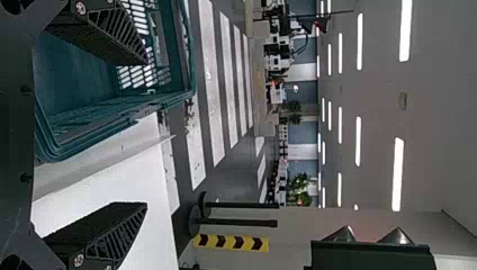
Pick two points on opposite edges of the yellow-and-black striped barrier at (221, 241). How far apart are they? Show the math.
Physical size ~ 78.1 cm
Edges: (193, 240), (269, 245)
Size in pixels = sqrt((269 - 193)**2 + (245 - 240)**2) = 76 px
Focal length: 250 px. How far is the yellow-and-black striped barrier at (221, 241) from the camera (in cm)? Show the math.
Depth = focal length * physical size / size in pixels = 250 * 78.1 / 76 = 256.9 cm
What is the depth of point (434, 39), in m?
2.779
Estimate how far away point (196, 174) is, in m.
2.701
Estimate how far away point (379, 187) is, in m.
4.638
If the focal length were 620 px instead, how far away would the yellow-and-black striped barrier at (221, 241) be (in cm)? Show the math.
Depth = focal length * physical size / size in pixels = 620 * 78.1 / 76 = 637.1 cm
